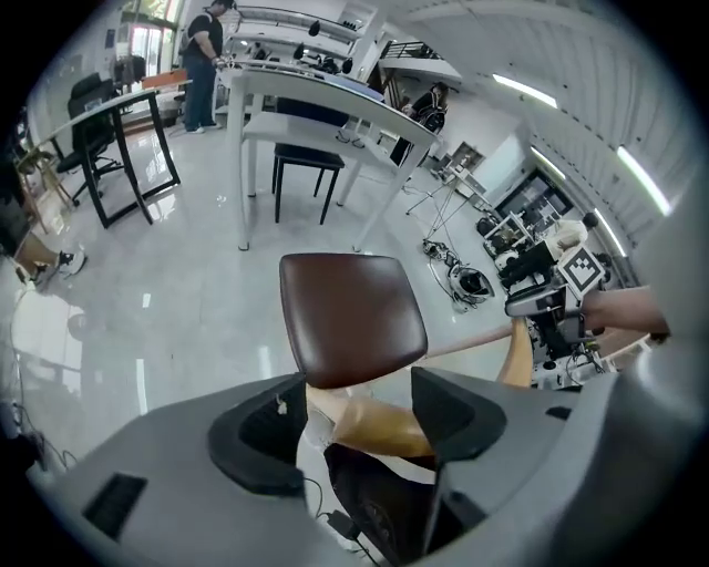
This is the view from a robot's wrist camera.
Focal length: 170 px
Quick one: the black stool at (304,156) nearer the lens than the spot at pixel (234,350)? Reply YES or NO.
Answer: NO
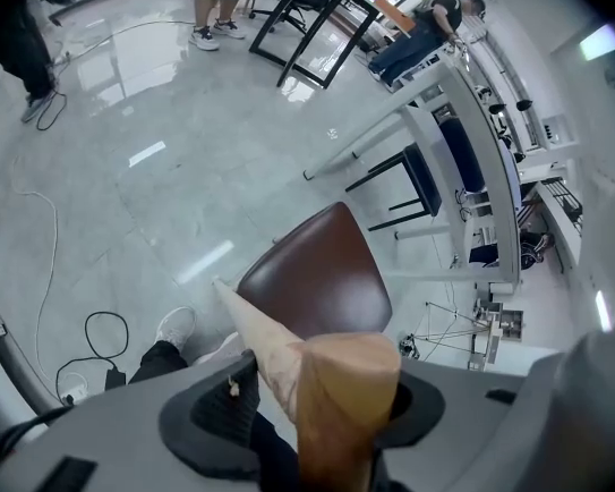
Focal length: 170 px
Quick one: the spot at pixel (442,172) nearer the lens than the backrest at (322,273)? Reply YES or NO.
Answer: NO
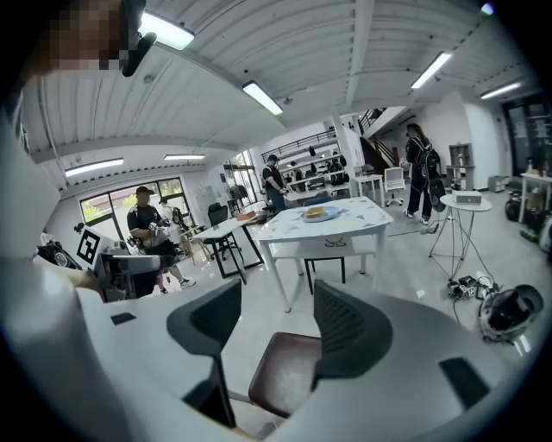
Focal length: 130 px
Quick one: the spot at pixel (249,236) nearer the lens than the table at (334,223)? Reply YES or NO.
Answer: NO
